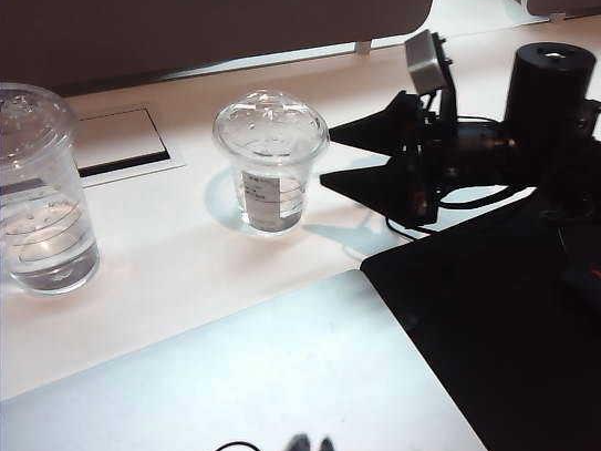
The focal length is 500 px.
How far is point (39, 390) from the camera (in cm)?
34.5
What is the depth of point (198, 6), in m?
0.57
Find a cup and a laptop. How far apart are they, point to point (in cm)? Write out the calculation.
Cup: at (49, 247), depth ~ 37.6 cm
Laptop: at (182, 428), depth ~ 34.3 cm
Offset across the image ~ 16.5 cm
Depth offset = 37.6 - 34.3 = 3.3 cm
Distance = sqrt(offset across the image**2 + depth offset**2) = sqrt(16.5**2 + 3.3**2) = 16.8 cm
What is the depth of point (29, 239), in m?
0.36
